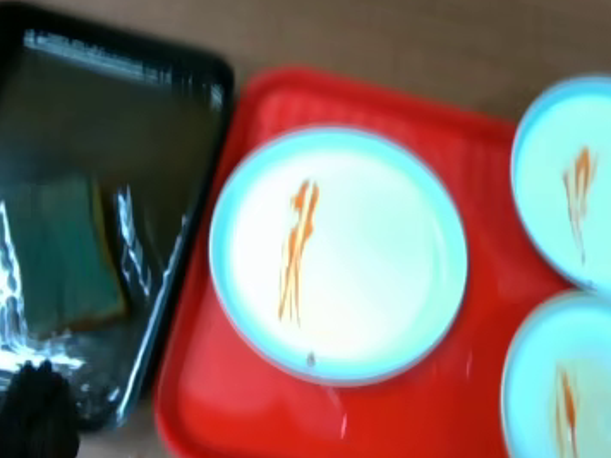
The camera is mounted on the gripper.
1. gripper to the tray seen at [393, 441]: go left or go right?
right
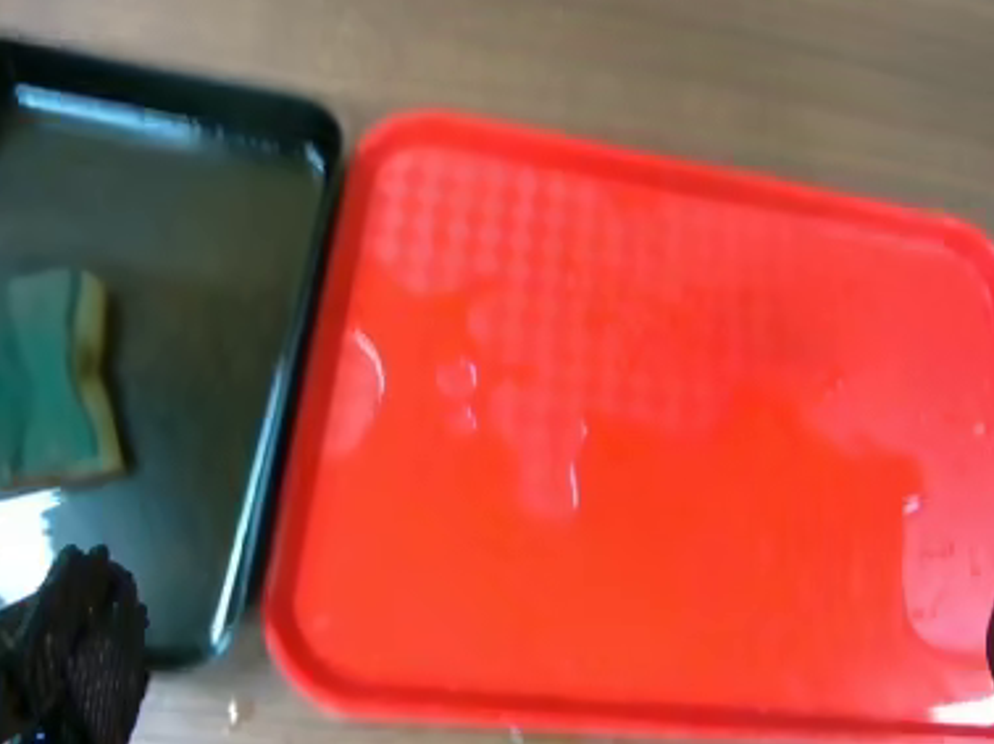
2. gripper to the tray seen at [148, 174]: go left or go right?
left
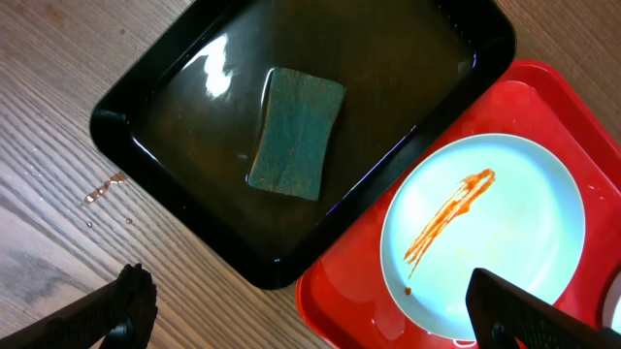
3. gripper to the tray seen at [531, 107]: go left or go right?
right
